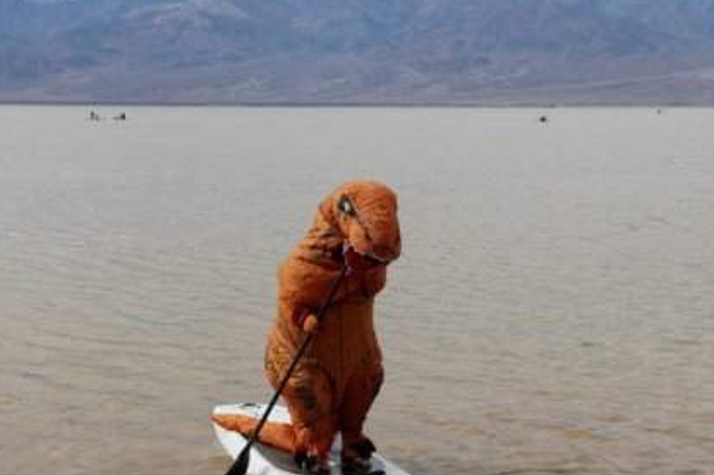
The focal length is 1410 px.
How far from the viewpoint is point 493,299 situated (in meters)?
16.7

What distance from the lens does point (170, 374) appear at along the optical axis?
12.2 metres

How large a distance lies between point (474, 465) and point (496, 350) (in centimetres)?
399

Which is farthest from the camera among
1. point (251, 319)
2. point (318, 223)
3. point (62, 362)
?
point (251, 319)

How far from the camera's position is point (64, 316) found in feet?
49.1

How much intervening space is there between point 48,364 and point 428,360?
343 cm

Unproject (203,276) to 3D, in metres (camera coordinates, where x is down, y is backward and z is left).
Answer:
(0.52, -18.51, 2.02)

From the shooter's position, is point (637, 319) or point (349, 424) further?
point (637, 319)

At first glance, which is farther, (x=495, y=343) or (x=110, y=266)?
(x=110, y=266)

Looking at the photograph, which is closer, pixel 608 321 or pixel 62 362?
pixel 62 362

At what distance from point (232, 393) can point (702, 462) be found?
394 centimetres

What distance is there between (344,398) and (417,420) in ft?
6.97

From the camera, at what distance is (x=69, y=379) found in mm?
11860

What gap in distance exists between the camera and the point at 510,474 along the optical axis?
30.1 feet

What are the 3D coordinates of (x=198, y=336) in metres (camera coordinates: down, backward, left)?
(0.99, -13.96, 1.58)

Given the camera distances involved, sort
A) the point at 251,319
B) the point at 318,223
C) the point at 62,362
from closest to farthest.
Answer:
1. the point at 318,223
2. the point at 62,362
3. the point at 251,319

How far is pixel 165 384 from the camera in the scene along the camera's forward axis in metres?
11.8

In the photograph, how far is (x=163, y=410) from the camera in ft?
35.7

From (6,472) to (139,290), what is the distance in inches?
316

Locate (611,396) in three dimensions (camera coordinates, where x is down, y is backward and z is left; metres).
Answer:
(1.30, -11.41, -2.07)

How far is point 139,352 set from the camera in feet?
42.9

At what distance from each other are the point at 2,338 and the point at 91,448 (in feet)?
13.8

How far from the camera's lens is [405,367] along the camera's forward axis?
41.4 feet
